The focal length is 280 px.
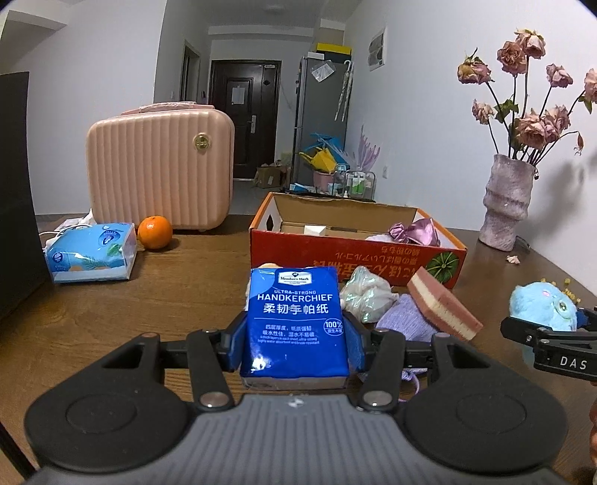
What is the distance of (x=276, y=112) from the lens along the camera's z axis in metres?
4.31

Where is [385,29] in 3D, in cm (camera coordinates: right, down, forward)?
(70.6, -176.2, 163.4)

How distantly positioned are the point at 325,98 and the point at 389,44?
117.5cm

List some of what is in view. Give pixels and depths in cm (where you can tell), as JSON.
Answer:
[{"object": "pink-and-cream sponge", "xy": [443, 304], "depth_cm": 24.6}, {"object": "crinkled iridescent bag", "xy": [363, 293], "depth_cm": 29.7}, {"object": "shiny purple fabric", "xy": [414, 231], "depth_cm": 41.8}, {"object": "open red box", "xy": [355, 254], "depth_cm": 37.8}, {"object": "small white block", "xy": [315, 230]}, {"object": "blue handkerchief pack", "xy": [296, 320], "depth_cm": 13.8}]

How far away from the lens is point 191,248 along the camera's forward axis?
46.5 cm

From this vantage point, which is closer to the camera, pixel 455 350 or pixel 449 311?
pixel 455 350

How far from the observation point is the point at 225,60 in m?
3.77

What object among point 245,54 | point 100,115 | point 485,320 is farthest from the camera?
point 245,54

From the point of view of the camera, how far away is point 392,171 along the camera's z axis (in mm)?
1776

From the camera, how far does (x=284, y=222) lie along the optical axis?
0.60 meters

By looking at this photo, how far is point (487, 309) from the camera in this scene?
35.1 centimetres

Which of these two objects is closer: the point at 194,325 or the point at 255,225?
the point at 194,325

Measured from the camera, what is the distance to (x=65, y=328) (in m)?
0.24

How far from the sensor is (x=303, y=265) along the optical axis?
0.39 metres

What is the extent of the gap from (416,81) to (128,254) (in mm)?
1706

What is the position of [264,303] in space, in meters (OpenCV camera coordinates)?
(-0.017, 0.028, 0.144)

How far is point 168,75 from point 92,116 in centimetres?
92.3

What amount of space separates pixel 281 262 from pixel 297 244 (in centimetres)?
3.5
